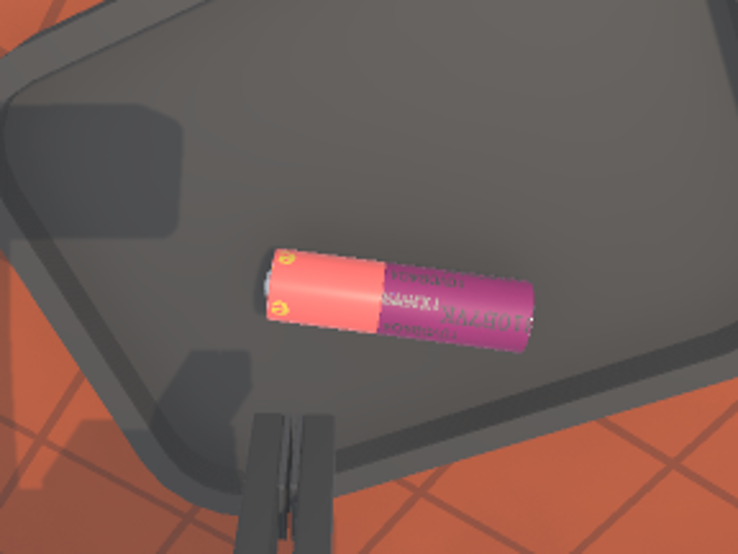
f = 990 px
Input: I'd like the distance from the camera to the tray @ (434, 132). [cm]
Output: 23.9
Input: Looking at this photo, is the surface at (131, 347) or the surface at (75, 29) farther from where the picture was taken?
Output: surface at (131, 347)
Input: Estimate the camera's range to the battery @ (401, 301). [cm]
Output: 24.2
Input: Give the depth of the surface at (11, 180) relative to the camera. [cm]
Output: 24.7
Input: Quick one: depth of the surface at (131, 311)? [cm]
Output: 26.7
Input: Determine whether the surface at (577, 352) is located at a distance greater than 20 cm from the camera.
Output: yes
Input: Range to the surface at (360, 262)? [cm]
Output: 24.6
